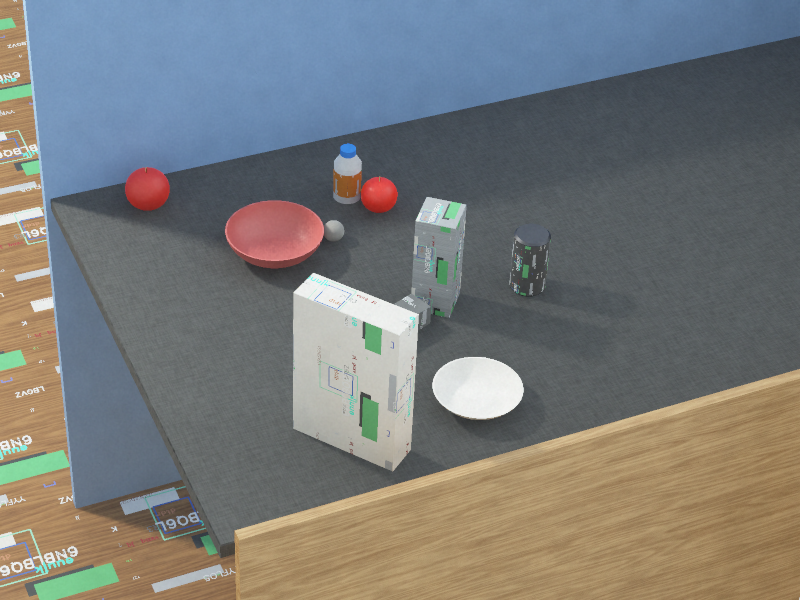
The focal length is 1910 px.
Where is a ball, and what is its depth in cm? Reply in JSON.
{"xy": [333, 230], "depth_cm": 353.4}
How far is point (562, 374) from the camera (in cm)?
330.0
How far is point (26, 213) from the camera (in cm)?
496.5
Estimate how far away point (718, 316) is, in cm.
343.7
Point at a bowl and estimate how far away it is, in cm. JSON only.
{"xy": [274, 233], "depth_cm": 356.5}
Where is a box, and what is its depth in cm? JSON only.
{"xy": [353, 370], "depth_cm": 301.3}
